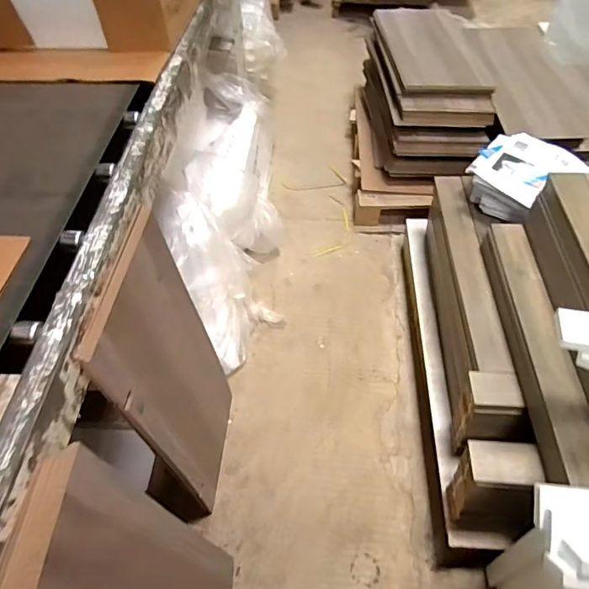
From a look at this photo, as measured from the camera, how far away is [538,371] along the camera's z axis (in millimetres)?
1079

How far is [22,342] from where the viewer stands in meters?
0.734

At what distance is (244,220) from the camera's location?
6.306 ft

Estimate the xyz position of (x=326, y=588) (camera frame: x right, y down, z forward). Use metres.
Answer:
(0.084, 0.781, 1.262)

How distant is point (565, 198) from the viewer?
120.5 centimetres

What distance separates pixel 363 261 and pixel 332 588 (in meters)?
1.273

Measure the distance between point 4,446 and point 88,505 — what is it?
13.6cm

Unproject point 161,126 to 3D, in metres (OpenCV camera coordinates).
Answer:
(-0.323, -0.410, 1.160)

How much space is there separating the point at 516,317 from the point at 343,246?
105.0 cm

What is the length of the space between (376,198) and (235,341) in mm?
989

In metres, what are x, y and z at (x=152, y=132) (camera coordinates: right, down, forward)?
(-0.327, -0.374, 1.096)

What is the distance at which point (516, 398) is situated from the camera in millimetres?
1131

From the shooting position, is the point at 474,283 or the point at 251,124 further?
the point at 251,124

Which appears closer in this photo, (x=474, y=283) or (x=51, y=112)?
(x=51, y=112)

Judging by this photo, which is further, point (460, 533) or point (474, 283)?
point (474, 283)

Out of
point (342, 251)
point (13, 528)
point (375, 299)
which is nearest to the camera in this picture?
point (13, 528)

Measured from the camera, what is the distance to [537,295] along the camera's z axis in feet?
3.972

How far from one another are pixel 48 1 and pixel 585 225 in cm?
152.7

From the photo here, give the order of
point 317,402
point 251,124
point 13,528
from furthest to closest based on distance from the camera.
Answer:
point 251,124
point 317,402
point 13,528

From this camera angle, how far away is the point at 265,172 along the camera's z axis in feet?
8.011

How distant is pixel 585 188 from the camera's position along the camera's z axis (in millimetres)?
1219

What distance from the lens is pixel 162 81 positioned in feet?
4.117

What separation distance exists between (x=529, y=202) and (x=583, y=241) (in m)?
0.335
